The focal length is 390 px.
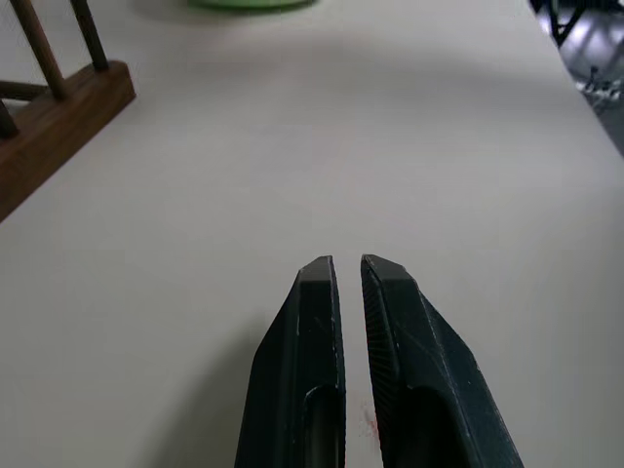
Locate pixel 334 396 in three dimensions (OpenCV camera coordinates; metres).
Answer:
(0.004, 0.025, 0.059)

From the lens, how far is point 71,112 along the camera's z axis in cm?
19.1

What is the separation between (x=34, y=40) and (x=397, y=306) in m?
0.203

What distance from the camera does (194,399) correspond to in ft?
0.364

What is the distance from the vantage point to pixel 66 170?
191 mm

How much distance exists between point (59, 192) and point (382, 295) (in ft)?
0.564

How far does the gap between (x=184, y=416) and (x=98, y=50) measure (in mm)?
202

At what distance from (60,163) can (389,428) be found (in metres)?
0.197

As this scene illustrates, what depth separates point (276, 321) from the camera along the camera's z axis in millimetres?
73

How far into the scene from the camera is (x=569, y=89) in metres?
0.280

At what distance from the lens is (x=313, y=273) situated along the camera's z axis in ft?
0.279

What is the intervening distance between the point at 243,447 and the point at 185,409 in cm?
6.2

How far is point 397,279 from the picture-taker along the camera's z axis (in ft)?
0.261

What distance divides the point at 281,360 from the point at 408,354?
0.021m

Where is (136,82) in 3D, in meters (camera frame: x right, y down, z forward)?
(-0.119, -0.104, 0.258)

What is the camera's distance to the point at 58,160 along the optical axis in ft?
0.607

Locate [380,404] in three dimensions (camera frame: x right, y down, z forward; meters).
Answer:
(0.013, 0.031, 0.071)

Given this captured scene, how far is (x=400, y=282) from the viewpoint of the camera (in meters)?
0.078
